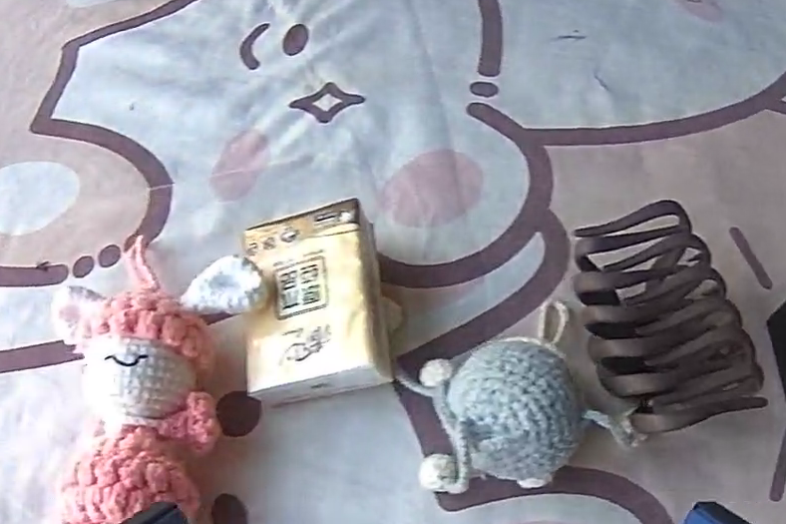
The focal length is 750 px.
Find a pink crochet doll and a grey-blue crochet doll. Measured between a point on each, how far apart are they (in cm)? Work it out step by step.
Pink crochet doll: at (146, 348), depth: about 26.6 cm
Grey-blue crochet doll: at (512, 407), depth: about 25.7 cm
Offset in the image plane: about 13.7 cm
Depth offset = 26.6 - 25.7 = 0.9 cm
Distance = sqrt(offset in the image plane^2 + depth offset^2) = sqrt(13.7^2 + 0.9^2) = 13.7 cm
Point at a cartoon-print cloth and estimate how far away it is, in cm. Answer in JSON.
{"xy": [506, 51], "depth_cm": 39.4}
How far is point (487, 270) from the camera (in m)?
0.334
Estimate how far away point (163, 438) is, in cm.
27.1
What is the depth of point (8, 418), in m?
0.299
